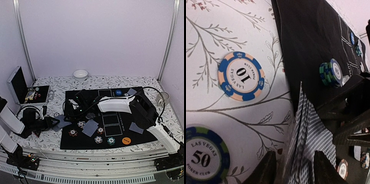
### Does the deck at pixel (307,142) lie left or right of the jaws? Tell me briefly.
Should be right.

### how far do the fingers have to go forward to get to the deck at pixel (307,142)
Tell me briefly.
Close to 0.8 inches.

